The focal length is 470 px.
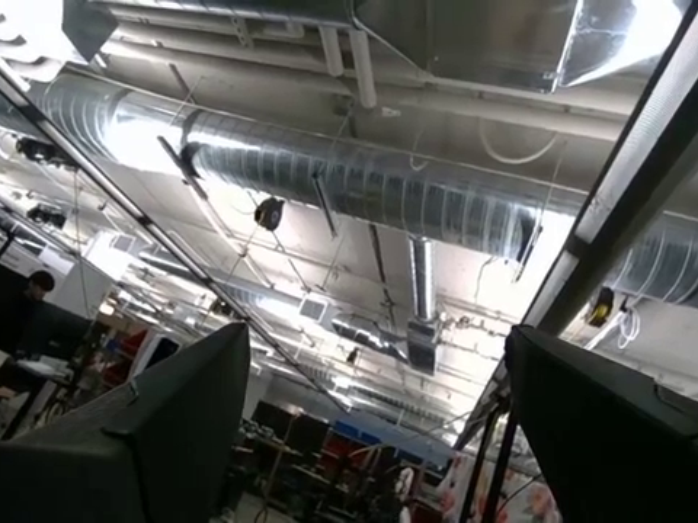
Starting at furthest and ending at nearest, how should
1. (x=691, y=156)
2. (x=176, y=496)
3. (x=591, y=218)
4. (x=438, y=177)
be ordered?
(x=438, y=177), (x=591, y=218), (x=691, y=156), (x=176, y=496)

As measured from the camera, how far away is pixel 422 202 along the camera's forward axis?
2.640m

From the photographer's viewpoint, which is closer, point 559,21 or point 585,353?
point 585,353

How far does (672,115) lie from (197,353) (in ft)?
4.615

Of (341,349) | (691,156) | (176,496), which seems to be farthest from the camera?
(341,349)

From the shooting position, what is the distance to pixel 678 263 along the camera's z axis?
2.383 metres

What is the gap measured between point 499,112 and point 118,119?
2559 mm

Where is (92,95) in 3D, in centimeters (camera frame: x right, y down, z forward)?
(-185.3, -120.1, 334.3)

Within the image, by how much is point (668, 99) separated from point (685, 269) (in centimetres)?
157.1

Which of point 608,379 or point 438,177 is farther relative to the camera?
point 438,177

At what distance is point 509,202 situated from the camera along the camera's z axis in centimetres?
245.2

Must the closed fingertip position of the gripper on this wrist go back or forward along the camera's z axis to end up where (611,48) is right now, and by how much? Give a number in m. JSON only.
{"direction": "forward", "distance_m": 1.324}

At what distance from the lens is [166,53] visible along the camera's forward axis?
2.902 meters

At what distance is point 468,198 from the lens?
8.327ft

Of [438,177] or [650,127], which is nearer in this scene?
[650,127]

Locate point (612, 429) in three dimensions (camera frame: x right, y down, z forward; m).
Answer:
(0.039, 0.025, 0.070)

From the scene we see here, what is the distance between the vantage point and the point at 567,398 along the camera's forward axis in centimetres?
8.1

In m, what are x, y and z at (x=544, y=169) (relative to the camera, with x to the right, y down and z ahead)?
(1.023, -0.483, 2.484)

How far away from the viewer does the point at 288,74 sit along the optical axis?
2.646 metres

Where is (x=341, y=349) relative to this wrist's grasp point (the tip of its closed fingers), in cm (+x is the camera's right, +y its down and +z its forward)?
(-10.7, 103.4, 552.8)

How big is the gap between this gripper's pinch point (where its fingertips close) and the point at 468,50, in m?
1.732

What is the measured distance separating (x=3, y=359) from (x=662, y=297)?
431.0cm

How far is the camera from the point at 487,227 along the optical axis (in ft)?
8.577

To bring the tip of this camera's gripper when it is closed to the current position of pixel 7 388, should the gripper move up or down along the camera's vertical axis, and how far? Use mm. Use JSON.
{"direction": "down", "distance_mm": 915}

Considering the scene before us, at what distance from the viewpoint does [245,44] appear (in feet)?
8.440

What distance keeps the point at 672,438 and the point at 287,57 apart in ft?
8.837

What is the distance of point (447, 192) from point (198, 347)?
8.456 ft
